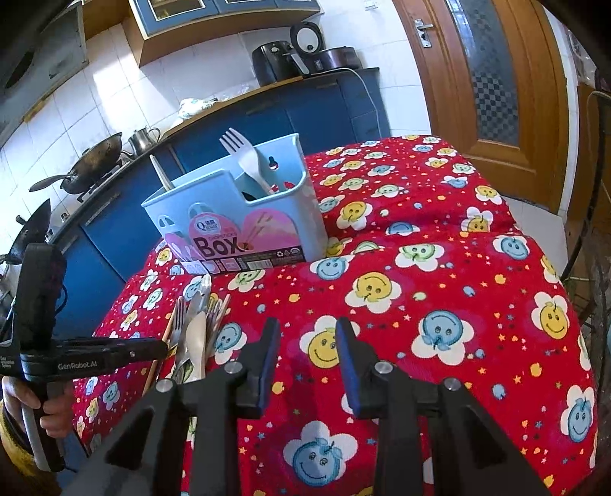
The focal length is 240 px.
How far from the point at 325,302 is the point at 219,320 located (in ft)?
0.319

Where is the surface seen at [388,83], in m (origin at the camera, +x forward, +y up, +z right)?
(1.027, 1.094, 0.495)

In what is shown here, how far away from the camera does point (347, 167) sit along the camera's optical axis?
347 millimetres

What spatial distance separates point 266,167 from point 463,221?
0.211 metres

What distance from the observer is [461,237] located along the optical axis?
17.5cm

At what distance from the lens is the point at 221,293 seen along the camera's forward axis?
8.92 inches

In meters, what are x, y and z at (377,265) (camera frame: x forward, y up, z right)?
(0.180, 0.000, 0.056)

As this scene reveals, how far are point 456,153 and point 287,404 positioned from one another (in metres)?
0.397

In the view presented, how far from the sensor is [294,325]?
0.548 ft

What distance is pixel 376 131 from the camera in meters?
1.189

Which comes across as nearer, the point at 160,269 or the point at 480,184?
the point at 480,184

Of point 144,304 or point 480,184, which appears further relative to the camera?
point 144,304

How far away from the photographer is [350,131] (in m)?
1.054

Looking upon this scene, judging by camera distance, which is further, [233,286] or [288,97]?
[288,97]

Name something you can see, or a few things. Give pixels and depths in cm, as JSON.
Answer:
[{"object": "white fork", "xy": [244, 157], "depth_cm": 21.5}]

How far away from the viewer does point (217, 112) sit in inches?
24.65

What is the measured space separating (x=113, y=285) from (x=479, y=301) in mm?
875

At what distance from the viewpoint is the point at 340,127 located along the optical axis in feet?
3.294
